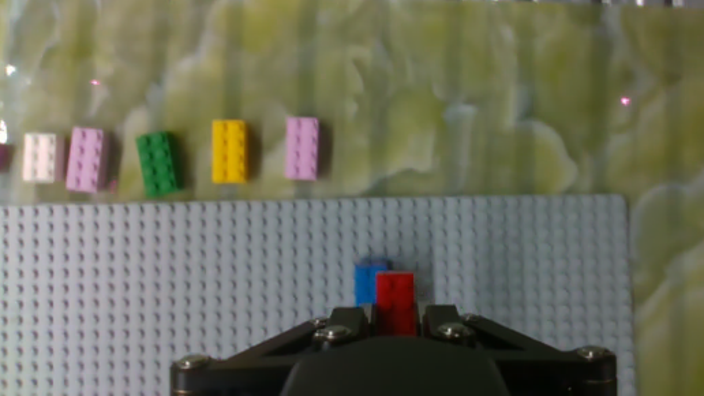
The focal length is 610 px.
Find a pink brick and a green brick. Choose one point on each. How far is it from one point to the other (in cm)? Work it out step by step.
Pink brick: at (300, 164), depth: about 32.1 cm
Green brick: at (154, 145), depth: about 32.0 cm
Difference in the image plane: about 7.6 cm
Depth difference = 32.1 - 32.0 = 0.1 cm
Total distance = sqrt(difference in the image plane^2 + depth difference^2) = sqrt(7.6^2 + 0.1^2) = 7.6 cm
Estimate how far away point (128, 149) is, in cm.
32.8
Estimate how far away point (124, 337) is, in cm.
31.9
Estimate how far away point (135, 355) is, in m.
0.320
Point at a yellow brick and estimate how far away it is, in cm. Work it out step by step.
Pixel: (228, 129)
Edges: (229, 120), (229, 182)
Size in pixels = 182 - 120 = 62 px
True size: about 3.2 cm
Depth = focal length * true size / size in pixels = 610 * 3.2 / 62 = 31.5 cm
